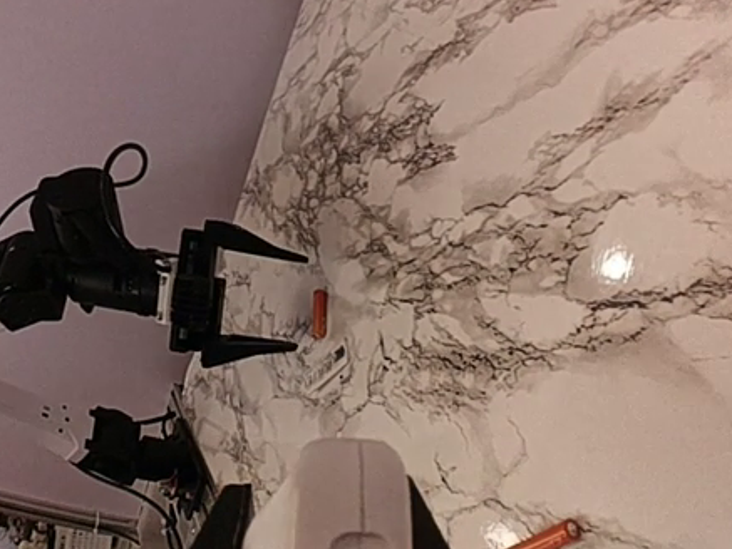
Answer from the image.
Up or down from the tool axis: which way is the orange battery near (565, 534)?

Down.

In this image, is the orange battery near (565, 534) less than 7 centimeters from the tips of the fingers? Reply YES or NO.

NO.

